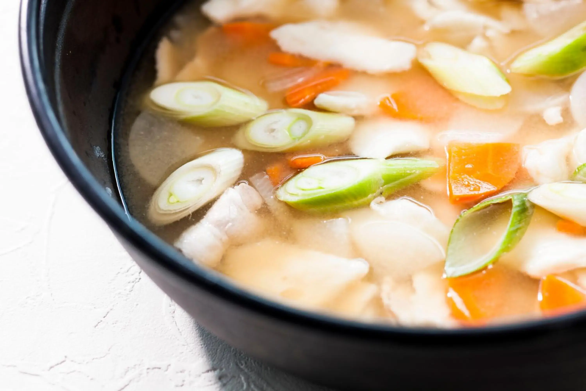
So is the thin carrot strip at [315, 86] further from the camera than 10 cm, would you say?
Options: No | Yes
Yes
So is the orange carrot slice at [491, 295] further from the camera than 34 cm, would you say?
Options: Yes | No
No
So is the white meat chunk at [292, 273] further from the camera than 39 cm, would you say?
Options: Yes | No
No
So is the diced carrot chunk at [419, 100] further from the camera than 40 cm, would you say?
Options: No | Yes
No
